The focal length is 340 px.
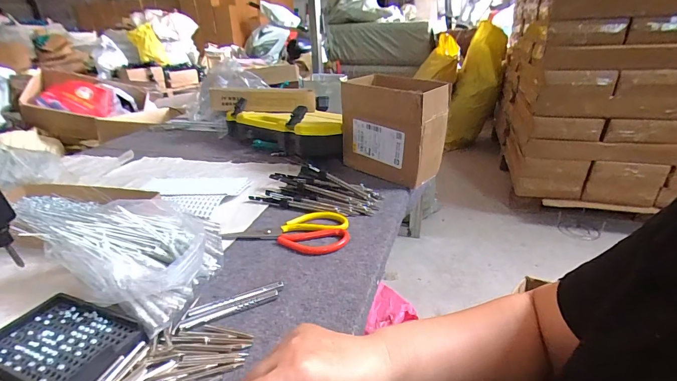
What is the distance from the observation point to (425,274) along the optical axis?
1.359 meters

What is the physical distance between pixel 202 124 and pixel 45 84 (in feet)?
4.504

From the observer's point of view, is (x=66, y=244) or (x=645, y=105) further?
(x=645, y=105)

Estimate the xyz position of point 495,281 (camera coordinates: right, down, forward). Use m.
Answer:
(0.609, 0.352, 1.319)

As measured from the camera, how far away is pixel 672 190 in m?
1.452

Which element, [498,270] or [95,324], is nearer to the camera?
[95,324]

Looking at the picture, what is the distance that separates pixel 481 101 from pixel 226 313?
2636 millimetres

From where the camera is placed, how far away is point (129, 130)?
1361 mm

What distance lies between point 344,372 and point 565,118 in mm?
1602

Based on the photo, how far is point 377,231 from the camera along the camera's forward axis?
1.790 feet

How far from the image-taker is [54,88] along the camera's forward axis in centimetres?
184.8

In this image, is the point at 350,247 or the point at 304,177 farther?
the point at 304,177

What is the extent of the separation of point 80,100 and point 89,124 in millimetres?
192

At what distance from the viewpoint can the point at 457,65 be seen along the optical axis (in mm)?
2529

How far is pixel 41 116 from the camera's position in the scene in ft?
5.712

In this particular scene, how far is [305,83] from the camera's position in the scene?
127.8cm

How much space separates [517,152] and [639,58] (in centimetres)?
89.3

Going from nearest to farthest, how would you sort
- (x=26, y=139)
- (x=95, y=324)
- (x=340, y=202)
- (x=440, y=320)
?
1. (x=440, y=320)
2. (x=95, y=324)
3. (x=340, y=202)
4. (x=26, y=139)

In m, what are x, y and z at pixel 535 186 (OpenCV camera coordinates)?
(0.953, -0.021, 1.645)

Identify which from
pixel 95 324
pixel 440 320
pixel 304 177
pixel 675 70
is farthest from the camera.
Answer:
pixel 675 70

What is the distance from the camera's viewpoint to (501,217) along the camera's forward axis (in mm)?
1732

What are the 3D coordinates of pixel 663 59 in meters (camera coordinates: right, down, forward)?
(1.243, -0.500, 1.304)

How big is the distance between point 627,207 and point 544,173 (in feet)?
1.265
